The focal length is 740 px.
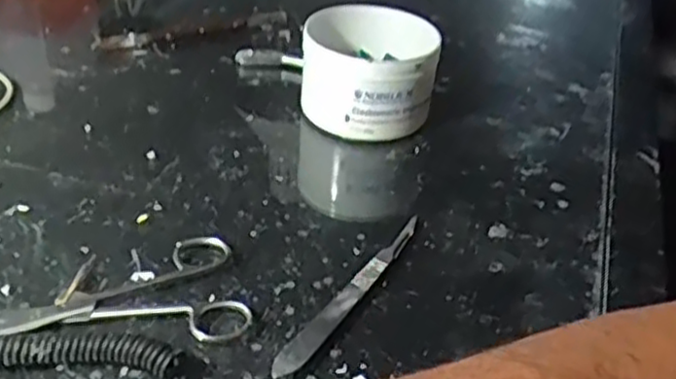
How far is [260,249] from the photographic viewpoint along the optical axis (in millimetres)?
401

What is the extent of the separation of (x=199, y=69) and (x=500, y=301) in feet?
1.013

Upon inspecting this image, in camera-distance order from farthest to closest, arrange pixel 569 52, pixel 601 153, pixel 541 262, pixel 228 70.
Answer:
pixel 569 52
pixel 228 70
pixel 601 153
pixel 541 262

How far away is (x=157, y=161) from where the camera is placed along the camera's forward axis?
0.463 meters

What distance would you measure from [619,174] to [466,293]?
0.562 feet

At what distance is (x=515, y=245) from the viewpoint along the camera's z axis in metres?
0.416

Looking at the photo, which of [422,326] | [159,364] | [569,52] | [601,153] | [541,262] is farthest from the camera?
[569,52]

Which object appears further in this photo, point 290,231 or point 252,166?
point 252,166

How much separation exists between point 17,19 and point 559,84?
0.488 meters

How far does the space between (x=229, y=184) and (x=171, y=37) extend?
210mm

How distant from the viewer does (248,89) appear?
55.9 cm

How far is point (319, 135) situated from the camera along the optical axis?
51.0 cm

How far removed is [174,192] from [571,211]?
0.237m

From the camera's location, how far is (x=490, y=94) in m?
0.581

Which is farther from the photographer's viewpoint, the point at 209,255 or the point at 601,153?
the point at 601,153

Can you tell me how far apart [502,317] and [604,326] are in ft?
0.331

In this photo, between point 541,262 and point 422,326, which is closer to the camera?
point 422,326

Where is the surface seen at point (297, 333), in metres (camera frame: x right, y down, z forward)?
(-0.019, 0.068, 0.349)

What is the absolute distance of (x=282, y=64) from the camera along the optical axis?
0.576 metres

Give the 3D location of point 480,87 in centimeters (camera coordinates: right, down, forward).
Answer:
(11.4, -8.1, 59.1)

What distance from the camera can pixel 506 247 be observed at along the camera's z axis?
41.4 centimetres

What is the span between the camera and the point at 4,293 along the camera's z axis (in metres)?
0.360

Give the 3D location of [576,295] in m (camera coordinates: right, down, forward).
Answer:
(0.124, 0.055, 0.387)
